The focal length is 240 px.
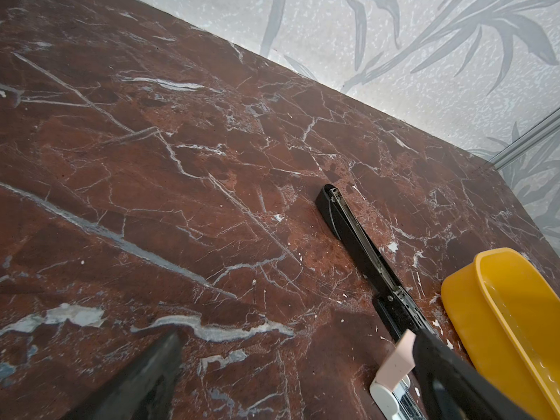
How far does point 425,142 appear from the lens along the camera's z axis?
22.68 inches

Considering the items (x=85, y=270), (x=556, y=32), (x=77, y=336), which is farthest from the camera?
(x=556, y=32)

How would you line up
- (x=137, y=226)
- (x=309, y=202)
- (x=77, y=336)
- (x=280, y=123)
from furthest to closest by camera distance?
1. (x=280, y=123)
2. (x=309, y=202)
3. (x=137, y=226)
4. (x=77, y=336)

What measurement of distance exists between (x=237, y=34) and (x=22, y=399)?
0.553 metres

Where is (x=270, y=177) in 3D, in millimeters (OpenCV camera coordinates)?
(-11, -39, 307)

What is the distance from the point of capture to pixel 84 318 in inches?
6.75

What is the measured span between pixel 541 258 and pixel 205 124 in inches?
29.16

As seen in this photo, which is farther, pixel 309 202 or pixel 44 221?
pixel 309 202

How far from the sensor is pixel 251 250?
243 mm

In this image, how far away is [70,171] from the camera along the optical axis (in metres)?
0.221

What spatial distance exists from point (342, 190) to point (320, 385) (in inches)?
9.20

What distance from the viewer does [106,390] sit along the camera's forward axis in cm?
7.0

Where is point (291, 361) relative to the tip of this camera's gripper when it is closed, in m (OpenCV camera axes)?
(0.005, 0.070, 0.108)

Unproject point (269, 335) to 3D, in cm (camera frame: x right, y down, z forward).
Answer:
(-0.8, 10.2, 20.7)

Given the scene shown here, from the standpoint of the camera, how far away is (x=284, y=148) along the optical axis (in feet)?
1.147

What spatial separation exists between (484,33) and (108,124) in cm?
71.9

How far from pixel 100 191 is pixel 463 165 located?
75.6 cm

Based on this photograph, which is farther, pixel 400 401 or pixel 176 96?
pixel 176 96

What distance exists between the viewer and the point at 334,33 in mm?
484

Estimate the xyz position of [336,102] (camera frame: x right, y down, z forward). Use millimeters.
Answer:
(123, -217, 498)

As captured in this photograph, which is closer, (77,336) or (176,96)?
(77,336)

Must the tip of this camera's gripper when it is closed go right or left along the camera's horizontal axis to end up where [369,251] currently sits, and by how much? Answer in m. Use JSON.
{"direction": "right", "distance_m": 0.099}

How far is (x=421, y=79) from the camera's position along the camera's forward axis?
55.4 cm

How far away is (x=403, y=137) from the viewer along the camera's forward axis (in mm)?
540

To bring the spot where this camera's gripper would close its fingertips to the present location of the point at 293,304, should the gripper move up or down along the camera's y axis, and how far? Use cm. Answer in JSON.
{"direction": "down", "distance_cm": 3.5}

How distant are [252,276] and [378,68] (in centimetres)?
54.5

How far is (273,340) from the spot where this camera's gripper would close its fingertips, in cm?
12.5
